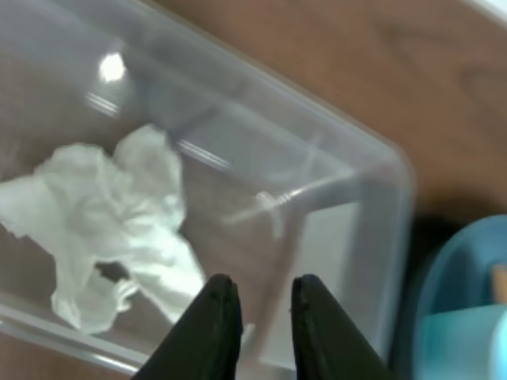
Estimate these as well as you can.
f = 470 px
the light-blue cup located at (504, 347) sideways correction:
Right: 12.7 cm
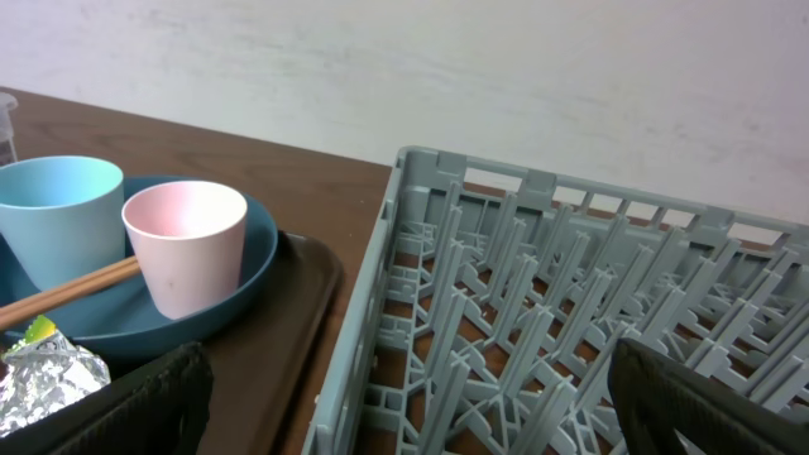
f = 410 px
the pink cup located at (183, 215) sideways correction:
Left: 16.2 cm
